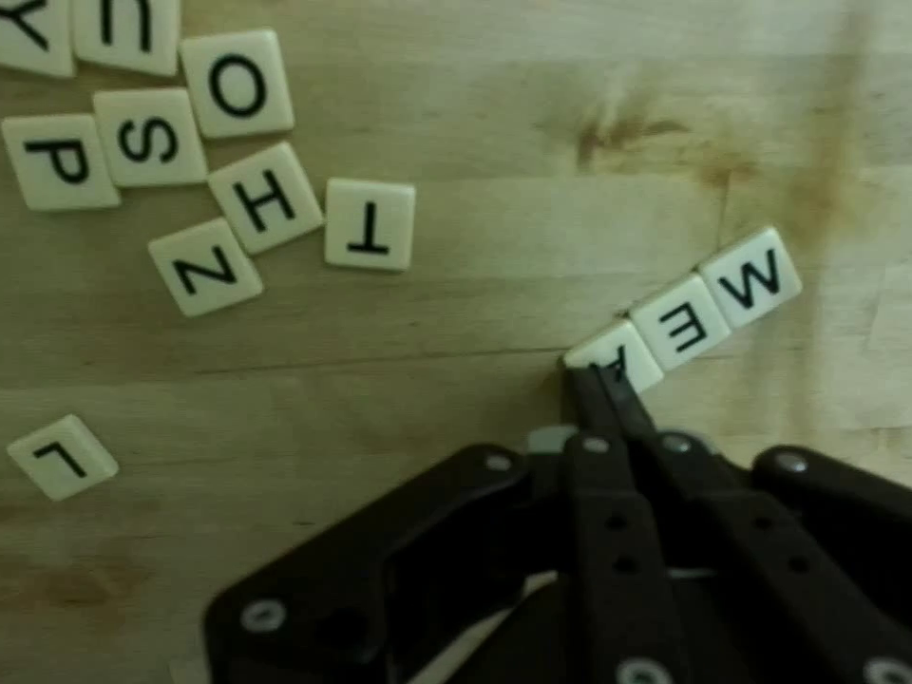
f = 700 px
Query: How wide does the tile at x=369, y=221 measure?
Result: ~1.8 cm
